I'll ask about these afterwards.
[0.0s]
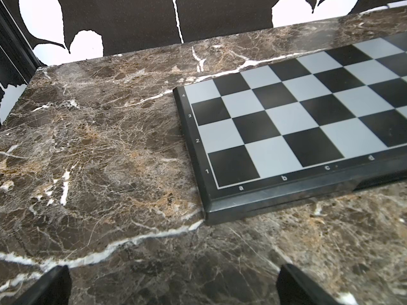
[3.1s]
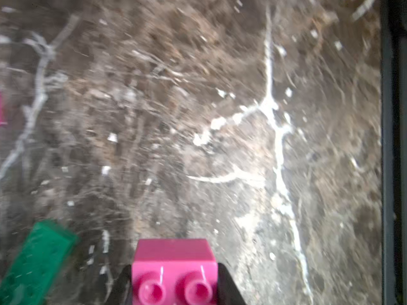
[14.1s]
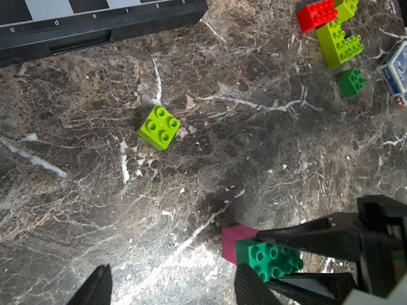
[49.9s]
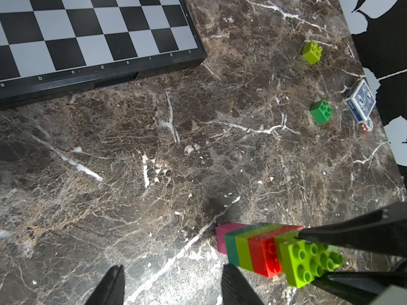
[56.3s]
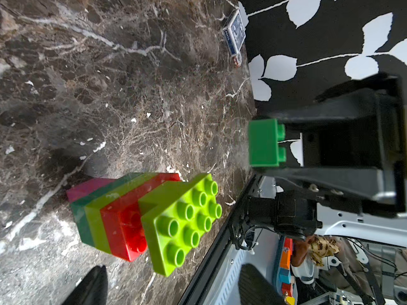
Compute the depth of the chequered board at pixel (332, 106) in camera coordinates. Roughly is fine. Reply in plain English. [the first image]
The chequered board at pixel (332, 106) appears at a camera distance of 21 centimetres.
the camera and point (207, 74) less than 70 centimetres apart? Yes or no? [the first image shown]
yes
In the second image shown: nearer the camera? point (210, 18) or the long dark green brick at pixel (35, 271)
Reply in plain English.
Of point (210, 18) and the long dark green brick at pixel (35, 271), the one in front from the camera's view is the long dark green brick at pixel (35, 271).
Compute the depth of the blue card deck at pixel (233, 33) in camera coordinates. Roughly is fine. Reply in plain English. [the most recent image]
Measured from the camera, the blue card deck at pixel (233, 33) is 51 centimetres away.
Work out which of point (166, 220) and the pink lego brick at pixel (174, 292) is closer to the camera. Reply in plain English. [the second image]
Between the pink lego brick at pixel (174, 292) and point (166, 220), the nearer to the camera turns out to be the pink lego brick at pixel (174, 292).
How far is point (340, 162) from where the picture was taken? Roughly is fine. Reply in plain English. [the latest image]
Point (340, 162) appears at a camera distance of 21 centimetres.
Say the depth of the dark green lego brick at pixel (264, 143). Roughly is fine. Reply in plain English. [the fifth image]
Looking through the camera, the dark green lego brick at pixel (264, 143) is about 16 centimetres away.
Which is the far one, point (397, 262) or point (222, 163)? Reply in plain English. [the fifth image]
Between point (397, 262) and point (222, 163), the one lying at greater depth is point (397, 262).
